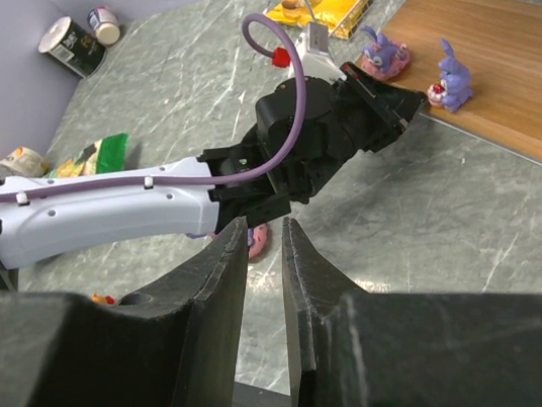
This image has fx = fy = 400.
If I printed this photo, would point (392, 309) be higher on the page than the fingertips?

no

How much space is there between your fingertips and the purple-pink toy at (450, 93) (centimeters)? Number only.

37.9

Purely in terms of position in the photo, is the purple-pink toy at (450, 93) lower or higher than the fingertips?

higher

